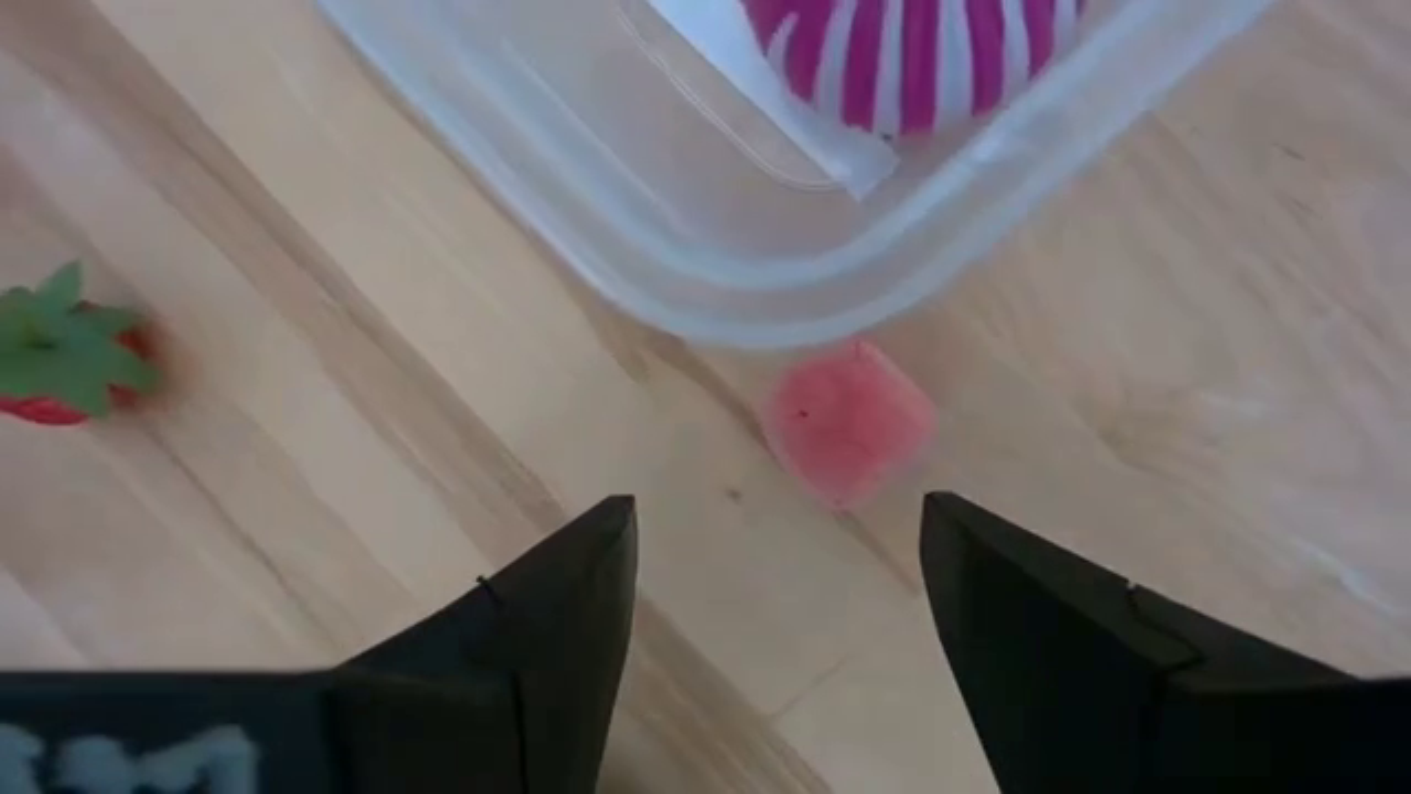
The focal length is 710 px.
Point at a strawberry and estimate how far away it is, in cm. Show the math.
Location: (76, 353)
Opposite edges: (44, 286), (88, 418)
Size in the image = sqrt((88 - 44)**2 + (418 - 286)**2) = 139 px
Actual size ~ 3.4 cm
Distance from the camera = focal length * actual size / size in the image = 710 * 3.4 / 139 = 17.4 cm
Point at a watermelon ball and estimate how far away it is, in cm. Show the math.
Location: (849, 415)
Opposite edges: (793, 369), (894, 470)
Size in the image = sqrt((894 - 793)**2 + (470 - 369)**2) = 143 px
Actual size ~ 2.9 cm
Distance from the camera = focal length * actual size / size in the image = 710 * 2.9 / 143 = 14.4 cm
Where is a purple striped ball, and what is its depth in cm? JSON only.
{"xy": [905, 65], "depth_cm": 11.1}
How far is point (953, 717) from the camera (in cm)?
15.3
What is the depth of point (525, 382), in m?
0.164
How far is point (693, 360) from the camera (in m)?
0.155
